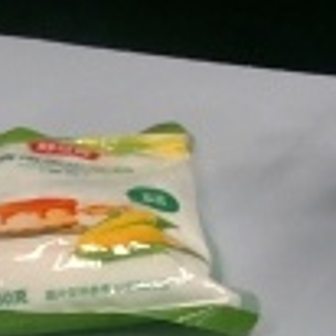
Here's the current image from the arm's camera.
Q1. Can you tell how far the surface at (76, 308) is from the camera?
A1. 26 centimeters

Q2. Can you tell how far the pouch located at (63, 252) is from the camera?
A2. 28 centimeters

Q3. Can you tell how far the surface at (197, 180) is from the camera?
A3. 42 centimeters

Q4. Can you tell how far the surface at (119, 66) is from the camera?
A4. 63 centimeters

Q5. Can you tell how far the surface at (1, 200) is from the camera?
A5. 32 centimeters

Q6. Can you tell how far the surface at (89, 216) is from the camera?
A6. 30 centimeters

